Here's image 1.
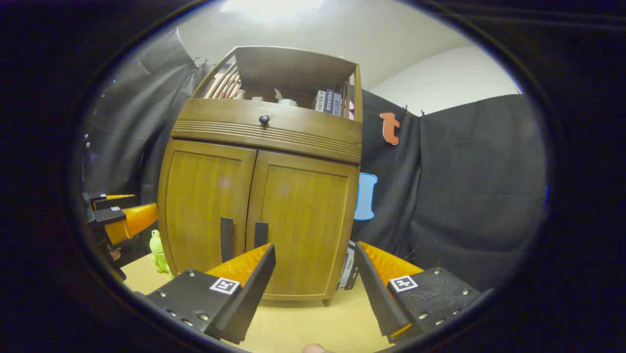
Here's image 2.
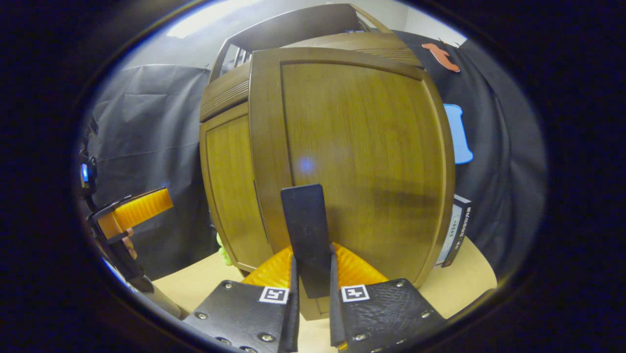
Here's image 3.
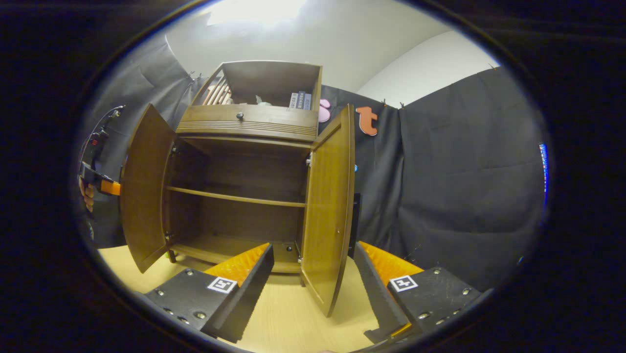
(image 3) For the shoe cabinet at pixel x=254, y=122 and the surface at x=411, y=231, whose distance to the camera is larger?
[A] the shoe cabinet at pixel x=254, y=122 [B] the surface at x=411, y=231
[B]
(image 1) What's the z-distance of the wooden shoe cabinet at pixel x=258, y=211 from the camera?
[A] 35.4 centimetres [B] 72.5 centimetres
[A]
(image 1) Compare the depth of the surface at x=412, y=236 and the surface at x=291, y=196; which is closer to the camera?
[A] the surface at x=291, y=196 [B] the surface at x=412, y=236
[A]
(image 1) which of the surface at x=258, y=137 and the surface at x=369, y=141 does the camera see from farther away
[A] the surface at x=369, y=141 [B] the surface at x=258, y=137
[A]
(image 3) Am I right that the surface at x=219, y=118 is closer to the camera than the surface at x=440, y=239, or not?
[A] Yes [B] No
[A]
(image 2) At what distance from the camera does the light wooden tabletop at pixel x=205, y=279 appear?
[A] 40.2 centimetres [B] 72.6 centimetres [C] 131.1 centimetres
[A]
